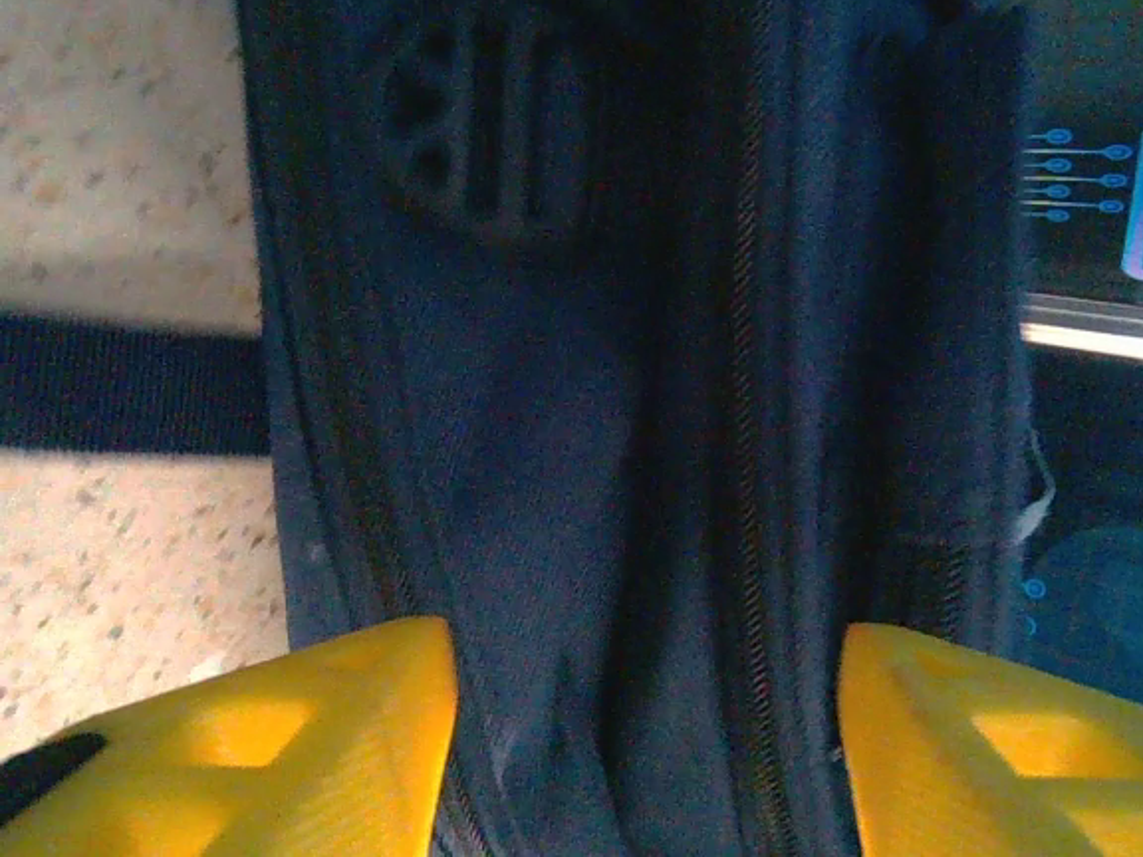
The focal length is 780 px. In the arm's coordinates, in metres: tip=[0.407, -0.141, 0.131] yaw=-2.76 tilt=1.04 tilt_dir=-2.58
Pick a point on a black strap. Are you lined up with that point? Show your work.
Black strap: at (120, 381)
Where the gripper would land, going straight down: (143, 456)
Gap right in the image ≈ -0.001 m
Gap up in the image ≈ 0.016 m
Image right, in the arm's axes = (cos(yaw), sin(yaw)) = (cos(-2.76), sin(-2.76)) = (-0.928, -0.372)
Image up, in the arm's axes = (-sin(yaw), cos(yaw)) = (0.372, -0.928)
Move = gap right · image right + gap up · image up = -0.001 · (-0.928, -0.372) + 0.016 · (0.372, -0.928) = (0.007, -0.014) m
New position = tip + move = (0.407, -0.141) + (0.007, -0.014) = (0.414, -0.155) m
Distance to move = √(0.007² + (-0.014)²) = 0.016 m
Lined up (within 0.02 m)? 0.016 < 0.02, so yes
